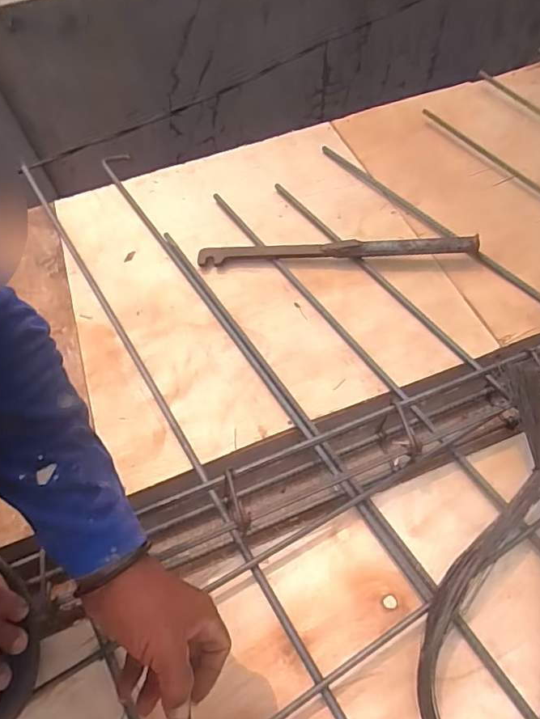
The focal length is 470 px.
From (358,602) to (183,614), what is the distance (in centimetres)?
22.7

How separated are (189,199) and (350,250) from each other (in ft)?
1.03

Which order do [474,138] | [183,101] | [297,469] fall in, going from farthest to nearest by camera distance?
[183,101] → [474,138] → [297,469]

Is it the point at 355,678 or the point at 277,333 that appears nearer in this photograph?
the point at 355,678

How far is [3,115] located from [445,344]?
5.146ft

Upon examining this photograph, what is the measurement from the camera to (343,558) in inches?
21.09

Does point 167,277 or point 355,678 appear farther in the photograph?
point 167,277

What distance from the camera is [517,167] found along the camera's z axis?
2.645 feet

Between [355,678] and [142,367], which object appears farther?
[142,367]

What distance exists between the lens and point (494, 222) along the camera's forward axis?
2.434 feet

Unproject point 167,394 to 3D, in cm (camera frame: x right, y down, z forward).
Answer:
(-13.8, 4.6, 65.0)

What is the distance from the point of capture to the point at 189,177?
34.01 inches

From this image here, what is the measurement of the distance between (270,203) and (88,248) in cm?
32.0

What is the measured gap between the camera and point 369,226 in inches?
30.73

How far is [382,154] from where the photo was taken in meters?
0.85

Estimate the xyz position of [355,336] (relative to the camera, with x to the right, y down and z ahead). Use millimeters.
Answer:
(123, -34, 673)

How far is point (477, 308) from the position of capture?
670mm

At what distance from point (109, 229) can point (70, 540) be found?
60.3 cm

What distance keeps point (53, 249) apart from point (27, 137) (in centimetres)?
106.5

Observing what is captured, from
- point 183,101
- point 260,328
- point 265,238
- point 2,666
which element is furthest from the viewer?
point 183,101

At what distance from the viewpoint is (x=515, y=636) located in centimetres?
48.4

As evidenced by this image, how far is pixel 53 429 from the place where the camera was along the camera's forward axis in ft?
1.17

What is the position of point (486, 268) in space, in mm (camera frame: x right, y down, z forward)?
(326, -138, 695)
